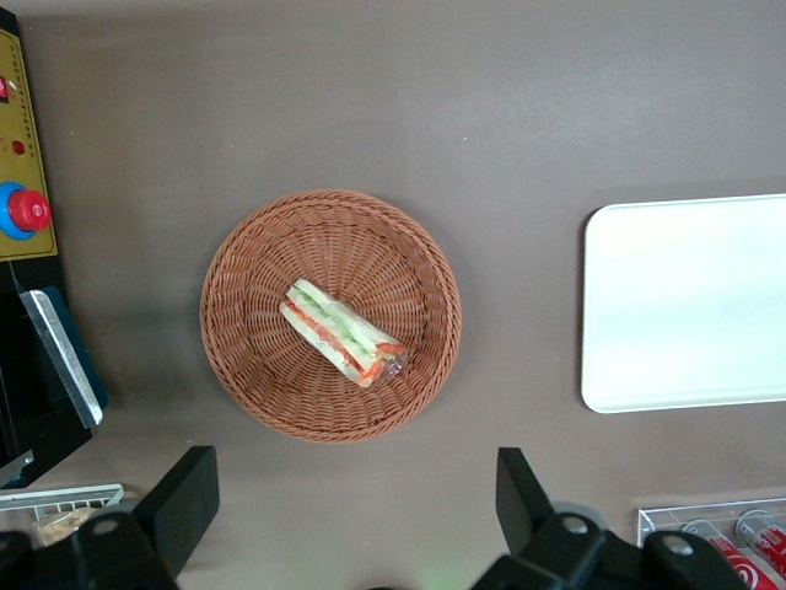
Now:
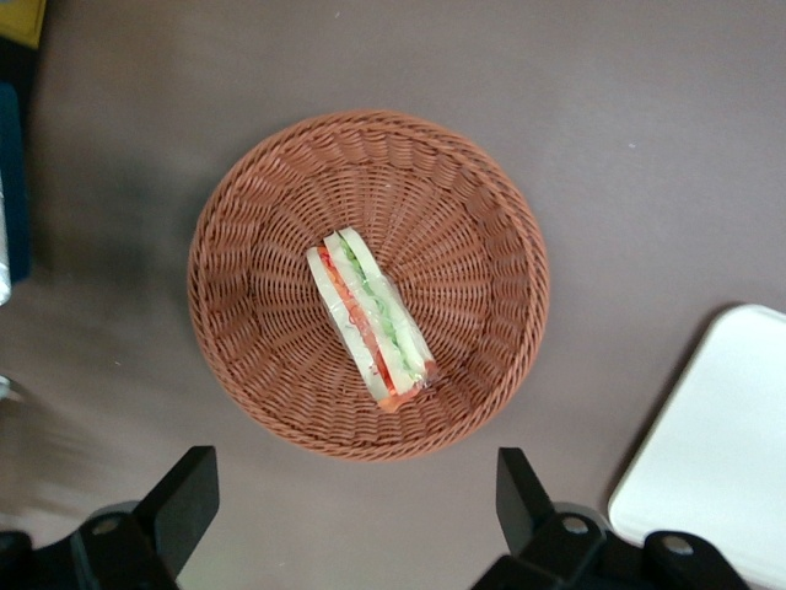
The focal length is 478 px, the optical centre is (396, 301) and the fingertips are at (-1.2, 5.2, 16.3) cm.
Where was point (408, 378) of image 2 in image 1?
[368, 359]
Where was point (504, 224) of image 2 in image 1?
[397, 232]
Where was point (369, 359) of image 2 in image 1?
[340, 358]
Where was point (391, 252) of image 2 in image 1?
[335, 283]
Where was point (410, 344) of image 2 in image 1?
[362, 337]
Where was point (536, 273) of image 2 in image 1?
[432, 255]
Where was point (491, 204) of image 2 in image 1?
[382, 223]
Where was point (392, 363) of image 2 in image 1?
[355, 353]
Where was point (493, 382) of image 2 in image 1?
[442, 340]
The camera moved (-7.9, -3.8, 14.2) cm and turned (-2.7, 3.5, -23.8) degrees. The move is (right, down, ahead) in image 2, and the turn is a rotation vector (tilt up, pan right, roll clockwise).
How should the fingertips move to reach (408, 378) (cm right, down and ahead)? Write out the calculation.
Match in image 1: (368, 359)
Lens distortion: small
Corrected for the turn = (368, 359) rotated by (2.7, -3.5, 23.8) degrees = (323, 315)
Disparity in x = 323 - 408 = -85 px
Pixels from centre = 323 - 396 = -73 px
Depth = (focal length * move right - pixels from centre * move ahead) / disparity = (478 * (-7.9) - (-73) * 14.2) / (-85) = (-3776.2 - (-1036.6)) / (-85) = -2739.6 / (-85) = 32.2 cm
Right of the camera = (x - centre x) * depth / focal length = (408 - 396) * 32.2 / 478 = 0.8 cm
Down from the camera = (y - centre y) * depth / focal length = (378 - 301) * 32.2 / 478 = 5.2 cm
Offset = (right, down, depth) - fingertips = (0.8, 5.2, 32.2) - (-1.2, 5.2, 16.3) = (2.0, 0.0, 15.9) cm
Would the fingertips close on that exact spot? no
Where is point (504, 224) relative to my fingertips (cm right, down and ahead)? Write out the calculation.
Match in image 1: (397, 232)
Lens distortion: small
Corrected for the turn = (397, 232) rotated by (2.7, -3.5, 23.8) degrees = (401, 210)
Disparity in x = 401 - 504 = -103 px
Pixels from centre = 401 - 396 = 5 px
Depth = (focal length * move right - pixels from centre * move ahead) / disparity = (478 * (-7.9) - 5 * 14.2) / (-103) = (-3776.2 - 71) / (-103) = -3847.2 / (-103) = 37.4 cm
Right of the camera = (x - centre x) * depth / focal length = (504 - 396) * 37.4 / 478 = 8.5 cm
Down from the camera = (y - centre y) * depth / focal length = (224 - 301) * 37.4 / 478 = -6.0 cm
Offset = (right, down, depth) - fingertips = (8.5, -6.0, 37.4) - (-1.2, 5.2, 16.3) = (9.7, -11.2, 21.1) cm
Would the fingertips close on that exact spot? no
